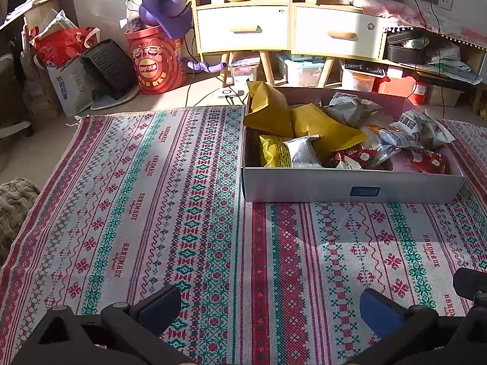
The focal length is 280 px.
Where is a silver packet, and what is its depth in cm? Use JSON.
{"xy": [303, 152], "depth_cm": 27.1}
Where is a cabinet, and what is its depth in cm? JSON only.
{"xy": [290, 31], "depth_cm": 92.4}
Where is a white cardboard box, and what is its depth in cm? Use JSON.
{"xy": [316, 187], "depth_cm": 27.4}
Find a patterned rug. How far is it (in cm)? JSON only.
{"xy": [166, 208], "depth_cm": 29.0}
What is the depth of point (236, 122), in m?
0.399
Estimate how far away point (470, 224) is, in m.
0.275
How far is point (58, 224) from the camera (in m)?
0.270
